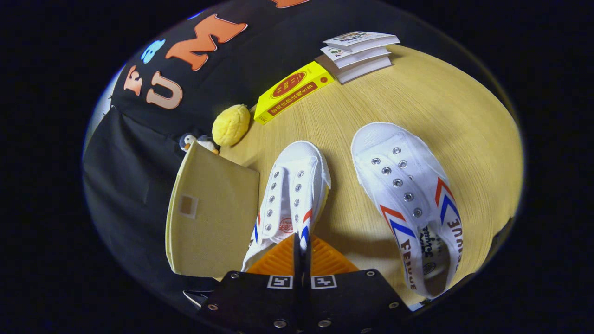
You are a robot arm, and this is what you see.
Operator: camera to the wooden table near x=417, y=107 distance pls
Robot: approx. 0.166 meters
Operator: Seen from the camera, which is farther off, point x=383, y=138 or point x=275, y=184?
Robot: point x=275, y=184
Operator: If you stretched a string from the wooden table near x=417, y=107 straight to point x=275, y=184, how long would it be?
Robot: approx. 0.254 meters
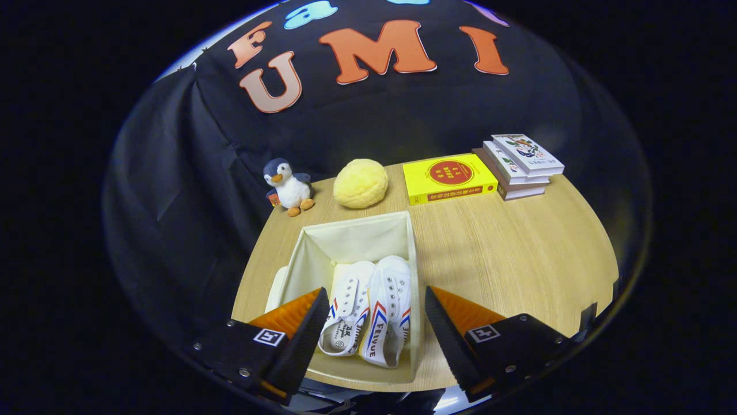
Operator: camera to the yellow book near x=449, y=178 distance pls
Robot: approx. 0.513 meters
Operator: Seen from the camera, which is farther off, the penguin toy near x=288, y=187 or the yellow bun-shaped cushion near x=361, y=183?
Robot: the penguin toy
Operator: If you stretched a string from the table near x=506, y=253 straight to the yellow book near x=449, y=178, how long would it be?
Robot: approx. 0.291 meters
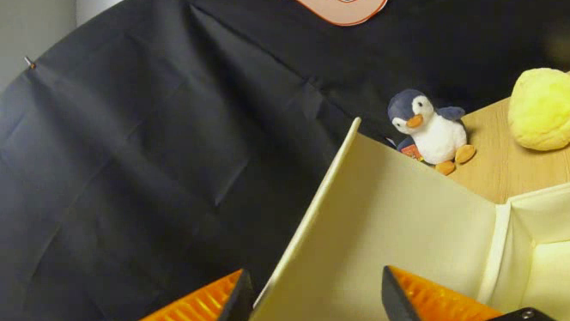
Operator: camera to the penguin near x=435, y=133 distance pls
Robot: approx. 0.539 meters
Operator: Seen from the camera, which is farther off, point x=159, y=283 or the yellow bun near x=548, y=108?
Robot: point x=159, y=283
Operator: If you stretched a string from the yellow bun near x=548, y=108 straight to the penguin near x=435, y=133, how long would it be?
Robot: approx. 0.267 meters
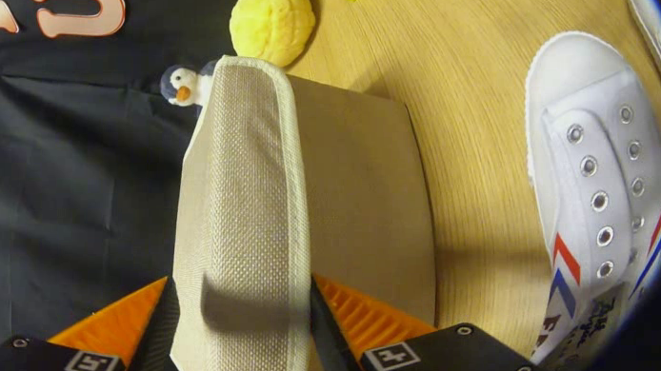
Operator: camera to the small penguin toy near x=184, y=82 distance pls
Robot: approx. 0.575 meters
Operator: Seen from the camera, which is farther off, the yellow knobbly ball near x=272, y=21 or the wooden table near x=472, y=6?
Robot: the yellow knobbly ball
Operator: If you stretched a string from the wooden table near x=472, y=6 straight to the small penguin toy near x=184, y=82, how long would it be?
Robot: approx. 0.584 meters
